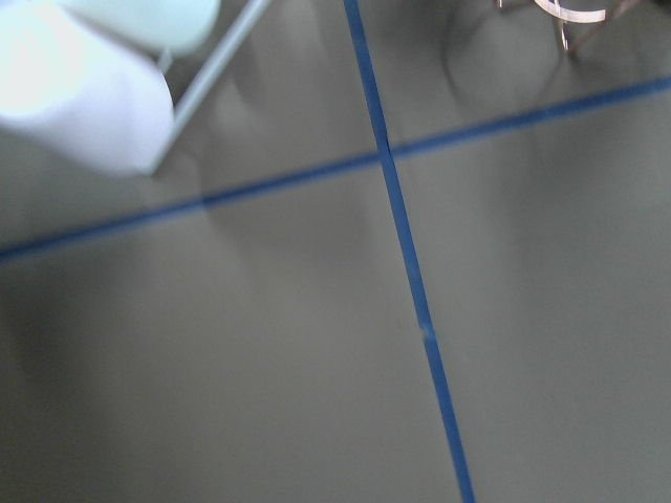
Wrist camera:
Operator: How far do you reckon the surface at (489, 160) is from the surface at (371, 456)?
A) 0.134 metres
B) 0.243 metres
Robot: B
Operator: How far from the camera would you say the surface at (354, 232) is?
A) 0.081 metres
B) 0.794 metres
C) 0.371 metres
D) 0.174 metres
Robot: C
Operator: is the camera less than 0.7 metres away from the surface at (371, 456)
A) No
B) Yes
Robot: B
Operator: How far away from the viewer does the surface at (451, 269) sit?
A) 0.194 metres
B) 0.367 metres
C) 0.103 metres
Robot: B
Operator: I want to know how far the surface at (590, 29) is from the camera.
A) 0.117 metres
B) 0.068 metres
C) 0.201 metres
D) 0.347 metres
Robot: D
